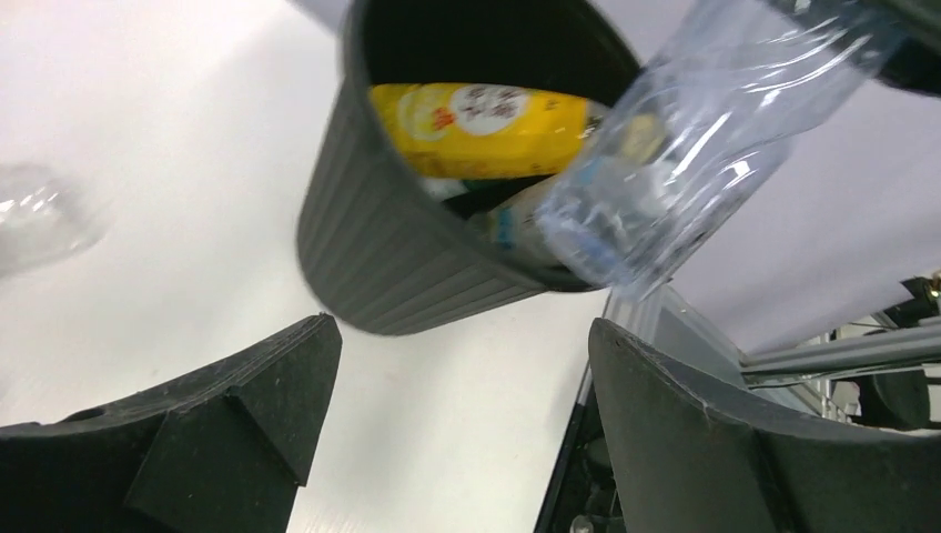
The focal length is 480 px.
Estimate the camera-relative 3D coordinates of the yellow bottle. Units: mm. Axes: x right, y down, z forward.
(-3, -94, 320)
